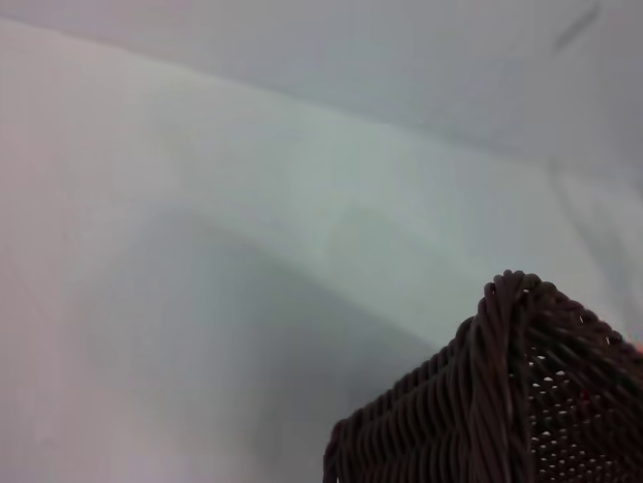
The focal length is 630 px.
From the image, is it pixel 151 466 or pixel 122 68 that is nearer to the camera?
pixel 151 466

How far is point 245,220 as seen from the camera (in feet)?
1.193

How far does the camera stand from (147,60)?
38.6 centimetres

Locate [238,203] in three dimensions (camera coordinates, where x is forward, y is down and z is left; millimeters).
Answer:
(368, -22, 49)

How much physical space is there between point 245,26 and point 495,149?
10.72 inches

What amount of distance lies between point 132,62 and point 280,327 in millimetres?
183

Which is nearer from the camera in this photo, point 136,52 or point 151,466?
point 151,466

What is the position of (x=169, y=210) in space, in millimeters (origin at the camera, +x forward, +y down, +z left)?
(337, -17, 82)

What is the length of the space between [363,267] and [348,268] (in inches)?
0.47

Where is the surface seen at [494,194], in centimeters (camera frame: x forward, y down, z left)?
(52.5, -3.9, -14.4)

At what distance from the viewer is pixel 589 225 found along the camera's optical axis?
59.0cm

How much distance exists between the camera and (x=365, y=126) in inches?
18.80

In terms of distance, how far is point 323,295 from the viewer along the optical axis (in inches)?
14.40

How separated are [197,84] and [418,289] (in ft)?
0.634

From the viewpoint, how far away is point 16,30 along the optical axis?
1.125ft

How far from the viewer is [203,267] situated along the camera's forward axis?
330 millimetres

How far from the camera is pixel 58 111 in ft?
1.087

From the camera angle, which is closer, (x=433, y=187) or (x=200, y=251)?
(x=200, y=251)

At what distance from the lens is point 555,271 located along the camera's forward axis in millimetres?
516

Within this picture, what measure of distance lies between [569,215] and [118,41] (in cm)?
41.2

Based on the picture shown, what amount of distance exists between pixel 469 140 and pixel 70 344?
0.386 metres
